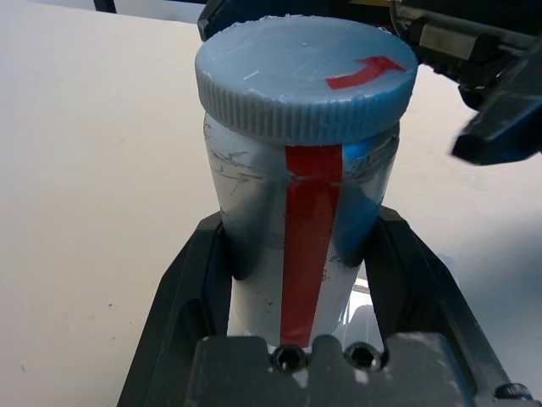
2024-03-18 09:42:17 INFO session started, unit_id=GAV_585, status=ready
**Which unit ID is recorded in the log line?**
The unit ID recorded is GAV_585.

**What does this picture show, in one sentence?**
It shows a close-up of a black gripper holding a lidded container with red markings over a pale surface.

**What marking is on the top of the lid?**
A red arrow

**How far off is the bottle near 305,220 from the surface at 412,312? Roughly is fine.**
0.03 meters

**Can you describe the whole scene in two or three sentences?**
A black gripper holds a capped container with a red vertical stripe down its side. The container has a pale ridged lid, and behind it is a light, cream-coloured surface. Dark mechanical parts are visible at the upper right.

